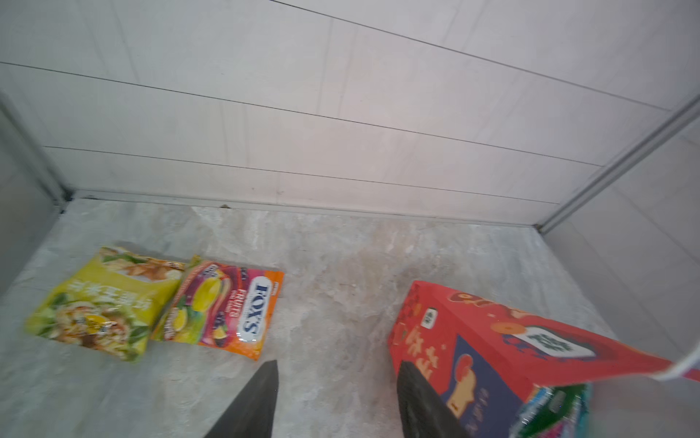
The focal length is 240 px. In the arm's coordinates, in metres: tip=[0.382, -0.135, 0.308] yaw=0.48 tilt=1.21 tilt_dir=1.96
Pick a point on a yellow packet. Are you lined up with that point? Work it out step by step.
Yellow packet: pixel (100, 311)
Spot straight below the gripper: (285, 436)
Error right in the image ≈ -0.253 m
Error up in the image ≈ 0.111 m
Image right, in the arm's axes = (cos(yaw), sin(yaw)) = (cos(0.48), sin(0.48)) = (0.887, 0.462)
Image up, in the arm's axes = (-sin(yaw), cos(yaw)) = (-0.462, 0.887)
Move = error right × image right + error up × image up = -0.253 × (0.887, 0.462) + 0.111 × (-0.462, 0.887) = (-0.276, -0.018) m
New position = tip + move = (0.382, -0.135) + (-0.276, -0.018) = (0.106, -0.153) m
Length of the move = √((-0.276)² + (-0.018)²) = 0.277 m
Lined up (within 0.02 m)? 0.277 ≥ 0.02, so no
